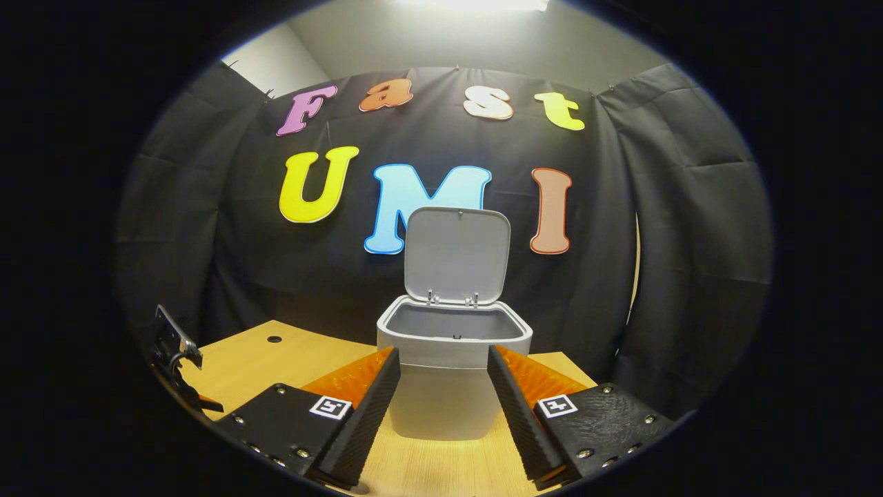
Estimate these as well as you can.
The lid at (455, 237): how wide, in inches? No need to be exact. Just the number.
7
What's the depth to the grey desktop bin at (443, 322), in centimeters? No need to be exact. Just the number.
41
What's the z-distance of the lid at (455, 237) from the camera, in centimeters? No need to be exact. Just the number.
38
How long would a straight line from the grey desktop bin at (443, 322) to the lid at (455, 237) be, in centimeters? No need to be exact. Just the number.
19
